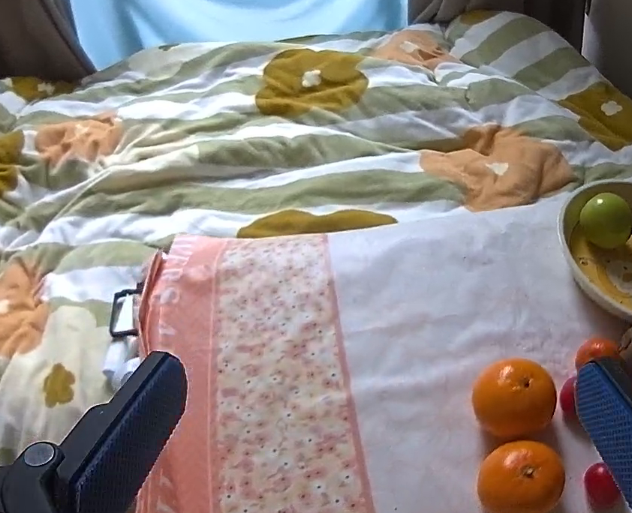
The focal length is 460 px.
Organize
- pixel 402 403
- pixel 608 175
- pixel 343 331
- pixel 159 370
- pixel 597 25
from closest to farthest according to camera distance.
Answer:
pixel 159 370 → pixel 402 403 → pixel 343 331 → pixel 608 175 → pixel 597 25

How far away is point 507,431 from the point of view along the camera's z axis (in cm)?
27.8

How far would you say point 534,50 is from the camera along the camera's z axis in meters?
1.000

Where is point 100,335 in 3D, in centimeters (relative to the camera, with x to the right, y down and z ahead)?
(-33.5, 12.4, 64.9)

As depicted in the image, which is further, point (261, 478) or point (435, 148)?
point (435, 148)

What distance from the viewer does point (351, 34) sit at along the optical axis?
1.270m

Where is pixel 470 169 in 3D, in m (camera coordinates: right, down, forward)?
(0.278, -0.158, 0.792)

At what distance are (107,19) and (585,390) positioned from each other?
5.577 feet

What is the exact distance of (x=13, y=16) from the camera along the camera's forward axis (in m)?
1.092

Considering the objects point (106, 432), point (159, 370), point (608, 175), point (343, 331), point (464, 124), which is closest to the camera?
point (106, 432)

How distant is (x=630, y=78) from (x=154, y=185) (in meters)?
1.335

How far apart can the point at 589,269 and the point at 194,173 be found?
709mm

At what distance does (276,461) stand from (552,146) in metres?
0.754

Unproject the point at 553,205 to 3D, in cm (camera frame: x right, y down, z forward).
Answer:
(26.4, -5.5, 46.5)

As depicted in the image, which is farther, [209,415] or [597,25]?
[597,25]

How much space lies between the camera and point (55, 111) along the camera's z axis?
1068 millimetres

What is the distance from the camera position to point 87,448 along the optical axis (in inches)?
3.03

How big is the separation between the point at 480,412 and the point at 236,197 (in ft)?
2.063

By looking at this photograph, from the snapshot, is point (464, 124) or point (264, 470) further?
point (464, 124)

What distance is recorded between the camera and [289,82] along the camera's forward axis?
1.006 metres

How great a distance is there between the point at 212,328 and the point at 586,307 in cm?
33.8

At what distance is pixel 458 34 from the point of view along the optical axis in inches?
45.71

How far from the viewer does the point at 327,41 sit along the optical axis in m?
1.232
